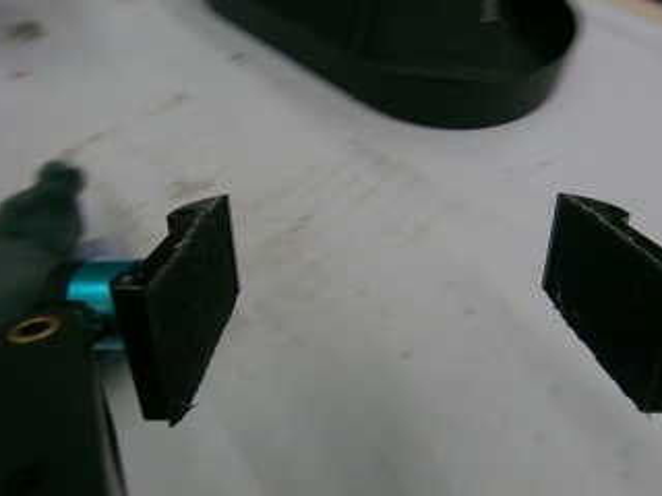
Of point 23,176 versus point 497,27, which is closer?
point 23,176

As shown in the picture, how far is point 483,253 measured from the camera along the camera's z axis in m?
0.198

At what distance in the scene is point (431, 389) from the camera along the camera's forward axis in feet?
0.540

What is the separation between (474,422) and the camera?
157 mm

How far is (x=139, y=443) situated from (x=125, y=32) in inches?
11.17

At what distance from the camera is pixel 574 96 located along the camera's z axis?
0.860 ft

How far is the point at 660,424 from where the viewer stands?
5.99 inches

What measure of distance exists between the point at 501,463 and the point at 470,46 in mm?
227

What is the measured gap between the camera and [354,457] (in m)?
0.153

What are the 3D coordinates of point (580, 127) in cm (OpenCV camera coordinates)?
(14.1, -6.8, 24.5)

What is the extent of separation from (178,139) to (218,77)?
0.193ft

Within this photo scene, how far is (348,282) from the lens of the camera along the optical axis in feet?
0.635

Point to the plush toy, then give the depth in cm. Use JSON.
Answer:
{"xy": [11, 257], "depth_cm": 16.0}

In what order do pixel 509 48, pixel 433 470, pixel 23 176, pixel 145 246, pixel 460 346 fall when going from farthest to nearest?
1. pixel 509 48
2. pixel 23 176
3. pixel 145 246
4. pixel 460 346
5. pixel 433 470

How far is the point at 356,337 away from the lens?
17.8 centimetres

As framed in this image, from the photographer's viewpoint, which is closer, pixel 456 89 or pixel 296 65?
pixel 456 89

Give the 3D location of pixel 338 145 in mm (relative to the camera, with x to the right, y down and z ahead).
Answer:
(4, -55, 243)
